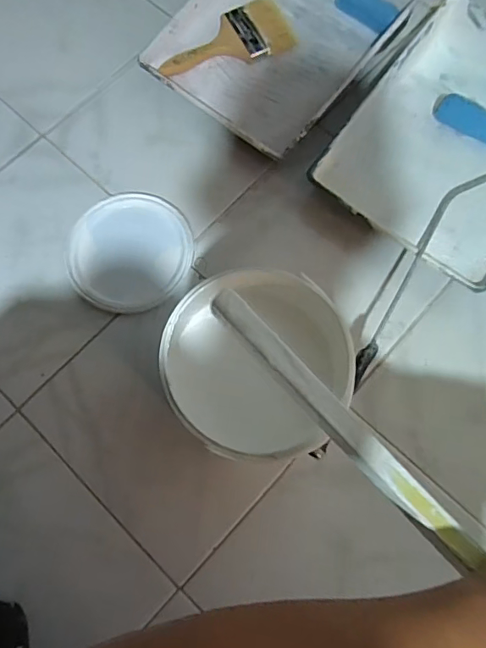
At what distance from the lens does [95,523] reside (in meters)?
0.59

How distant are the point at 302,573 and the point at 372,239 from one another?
0.46m

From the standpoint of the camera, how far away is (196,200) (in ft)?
2.40

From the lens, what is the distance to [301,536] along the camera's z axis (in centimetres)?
59.2

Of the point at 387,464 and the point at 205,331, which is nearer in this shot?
the point at 387,464

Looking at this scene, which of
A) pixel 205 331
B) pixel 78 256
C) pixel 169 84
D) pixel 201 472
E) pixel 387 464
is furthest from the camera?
pixel 169 84

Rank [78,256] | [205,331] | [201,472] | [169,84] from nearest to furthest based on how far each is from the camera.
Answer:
1. [205,331]
2. [201,472]
3. [78,256]
4. [169,84]

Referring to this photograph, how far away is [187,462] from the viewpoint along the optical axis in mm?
603

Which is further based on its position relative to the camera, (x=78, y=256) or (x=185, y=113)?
(x=185, y=113)

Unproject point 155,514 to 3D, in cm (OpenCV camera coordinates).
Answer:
(-10.9, 23.5, 59.1)

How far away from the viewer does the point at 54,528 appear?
0.58 meters

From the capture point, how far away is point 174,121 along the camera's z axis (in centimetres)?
74.8

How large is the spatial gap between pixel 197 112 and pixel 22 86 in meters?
0.30

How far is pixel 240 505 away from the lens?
1.964 ft

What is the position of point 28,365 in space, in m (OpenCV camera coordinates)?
(-0.292, 0.056, 0.636)

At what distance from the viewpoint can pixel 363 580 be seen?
22.40 inches

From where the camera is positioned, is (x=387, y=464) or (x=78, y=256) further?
(x=78, y=256)

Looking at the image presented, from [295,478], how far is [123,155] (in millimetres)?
533

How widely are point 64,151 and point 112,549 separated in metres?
0.58

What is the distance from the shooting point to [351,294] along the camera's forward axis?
0.69 metres

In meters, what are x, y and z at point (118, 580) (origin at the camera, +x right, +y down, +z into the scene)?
(-0.148, 0.305, 0.567)

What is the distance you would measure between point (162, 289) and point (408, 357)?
346mm

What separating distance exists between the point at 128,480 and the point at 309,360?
0.922 ft
